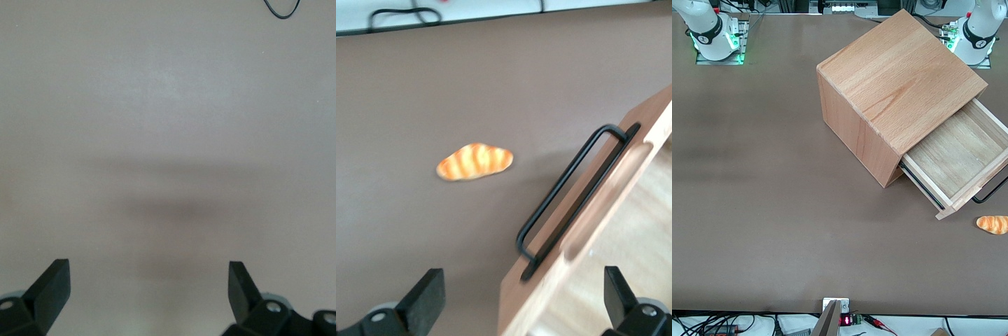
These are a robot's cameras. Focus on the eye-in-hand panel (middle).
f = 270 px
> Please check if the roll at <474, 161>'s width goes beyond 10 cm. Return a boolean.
False
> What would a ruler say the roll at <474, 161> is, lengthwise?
Roughly 13.7 cm.
